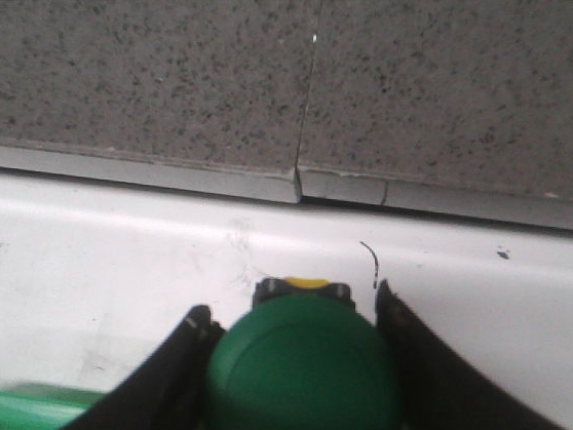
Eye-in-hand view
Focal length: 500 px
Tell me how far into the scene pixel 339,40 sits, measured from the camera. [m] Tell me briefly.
In camera coordinates, pixel 339,40 has a depth of 0.210 metres.
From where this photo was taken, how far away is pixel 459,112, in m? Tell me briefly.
The depth of pixel 459,112 is 0.199 metres.
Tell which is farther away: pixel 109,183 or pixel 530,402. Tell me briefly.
Depth comparison of pixel 109,183 and pixel 530,402: the farther is pixel 109,183.
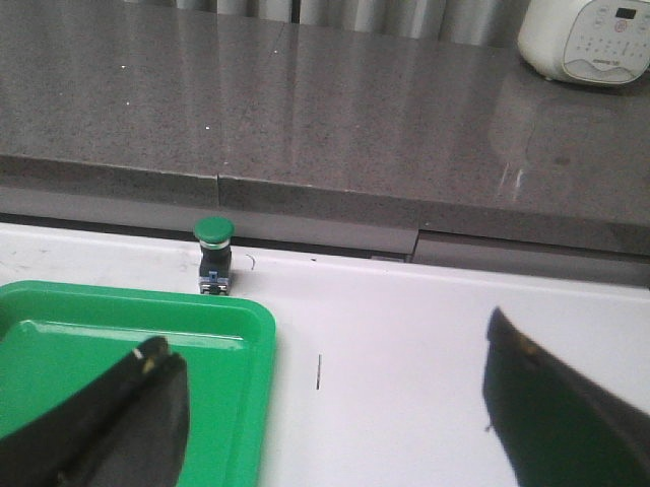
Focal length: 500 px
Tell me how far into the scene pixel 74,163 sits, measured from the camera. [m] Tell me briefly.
In camera coordinates, pixel 74,163 has a depth of 0.522 metres.
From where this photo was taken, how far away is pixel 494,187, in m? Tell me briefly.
The depth of pixel 494,187 is 0.565 metres.
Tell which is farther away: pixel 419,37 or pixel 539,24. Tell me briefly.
Depth comparison of pixel 419,37 and pixel 539,24: the farther is pixel 419,37.
